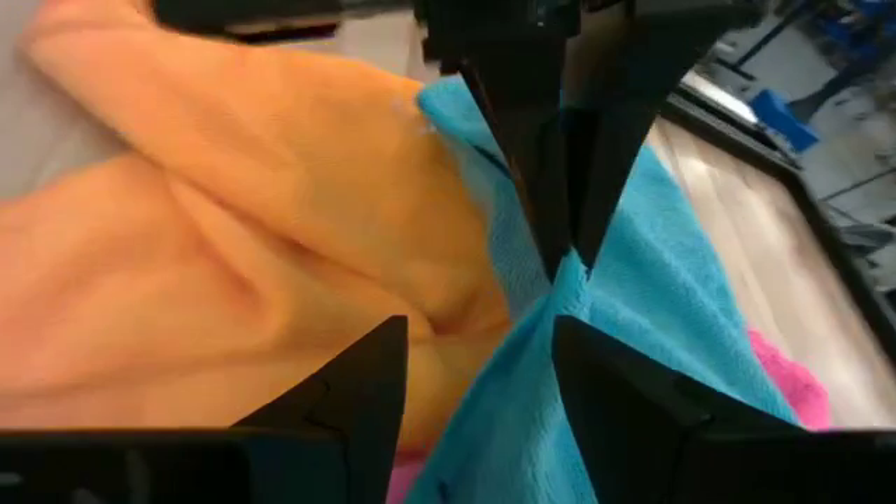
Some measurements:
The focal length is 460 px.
### The gripper must shift which way to line up with the orange towel at x=206, y=261, left or right?
left

### Please report the distance between the fingertips and the blue microfiber towel at x=654, y=296. Answer in cm.
11.6

### if the hand moves 2.5cm straight ahead, does it still fall short of the orange towel at x=206, y=261
(yes/no)
Yes

